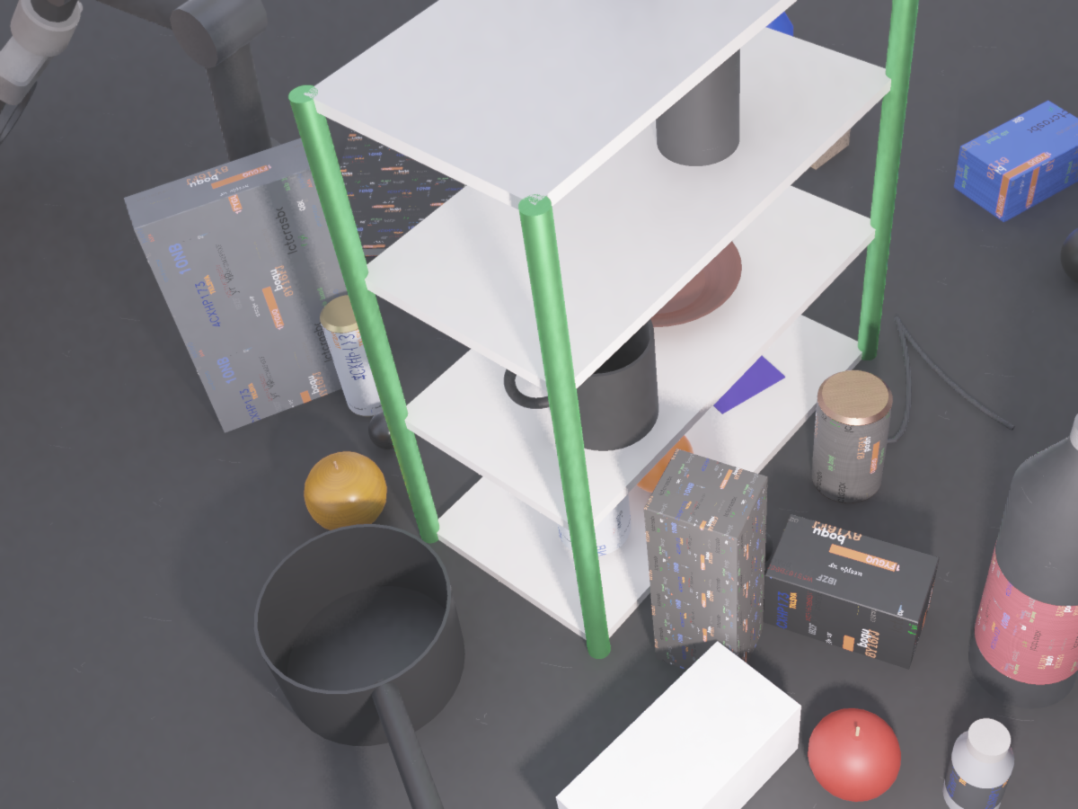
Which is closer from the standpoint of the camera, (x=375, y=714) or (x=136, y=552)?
(x=375, y=714)

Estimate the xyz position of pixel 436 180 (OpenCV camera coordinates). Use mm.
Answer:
(-127, -277, 1616)

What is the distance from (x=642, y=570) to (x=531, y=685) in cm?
14.9

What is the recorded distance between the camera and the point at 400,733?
1017 millimetres

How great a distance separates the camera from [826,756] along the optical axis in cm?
101.7

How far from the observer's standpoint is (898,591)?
42.74 inches

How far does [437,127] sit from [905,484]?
63.1 centimetres

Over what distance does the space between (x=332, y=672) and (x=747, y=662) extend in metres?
0.370

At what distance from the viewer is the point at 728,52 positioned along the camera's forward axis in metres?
0.883

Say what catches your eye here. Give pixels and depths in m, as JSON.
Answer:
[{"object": "box", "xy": [706, 558], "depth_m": 1.000}]

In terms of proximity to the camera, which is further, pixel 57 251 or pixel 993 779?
pixel 57 251

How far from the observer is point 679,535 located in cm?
99.4

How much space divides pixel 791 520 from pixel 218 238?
0.585 m

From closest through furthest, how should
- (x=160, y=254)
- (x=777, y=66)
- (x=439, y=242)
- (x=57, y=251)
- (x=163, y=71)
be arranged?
(x=439, y=242), (x=777, y=66), (x=160, y=254), (x=57, y=251), (x=163, y=71)

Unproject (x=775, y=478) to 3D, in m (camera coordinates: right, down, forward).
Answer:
(0.230, 0.072, 1.271)

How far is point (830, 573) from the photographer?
110.4 centimetres

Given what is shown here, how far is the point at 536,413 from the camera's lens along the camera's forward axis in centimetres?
112.3

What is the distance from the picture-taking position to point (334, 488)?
4.050 ft
